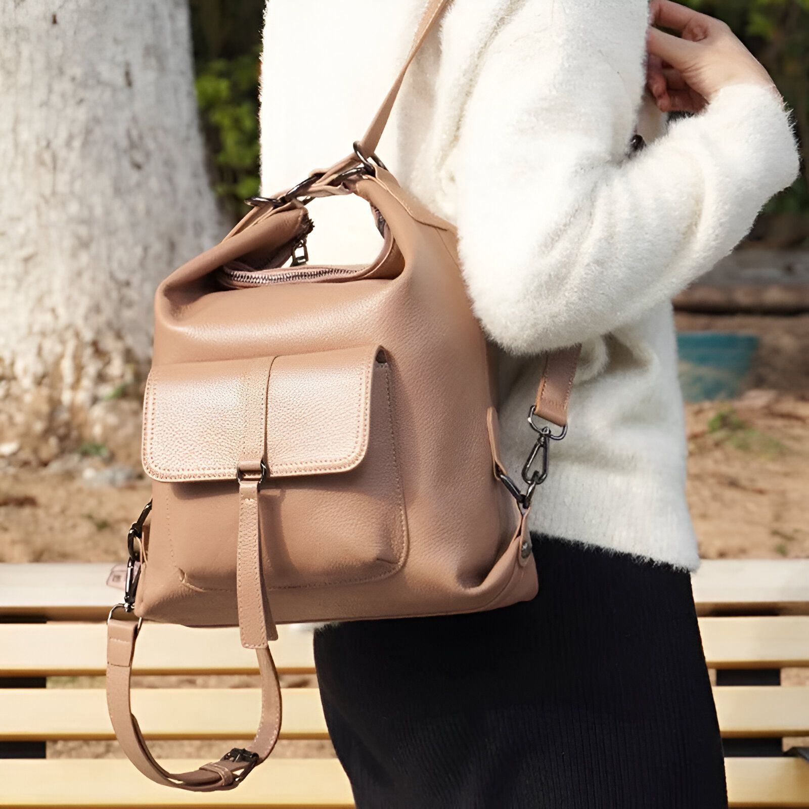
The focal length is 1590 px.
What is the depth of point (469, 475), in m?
1.160
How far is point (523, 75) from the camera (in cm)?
112.1
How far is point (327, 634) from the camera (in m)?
1.319
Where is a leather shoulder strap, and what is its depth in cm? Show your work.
Location: (133, 733)
Opposite edges: (107, 670), (259, 762)
Apparent size = √((259 − 107)² + (762 − 670)²) = 178 px
True size ≈ 14.1 cm
Depth = focal length × true size ÷ apparent size = 1590 × 14.1 ÷ 178 = 125.9 cm
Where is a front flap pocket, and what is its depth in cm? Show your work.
Location: (299, 457)
Opposite edges: (143, 435), (400, 496)
Apparent size = √((400 − 143)² + (496 − 435)²) = 264 px
True size ≈ 19.1 cm
Depth = focal length × true size ÷ apparent size = 1590 × 19.1 ÷ 264 = 115.0 cm
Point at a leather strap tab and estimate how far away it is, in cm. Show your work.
Location: (249, 513)
Opposite edges: (251, 646), (256, 360)
Apparent size = √((256 − 251)² + (646 − 360)²) = 286 px
True size ≈ 20.6 cm
Depth = focal length × true size ÷ apparent size = 1590 × 20.6 ÷ 286 = 114.5 cm
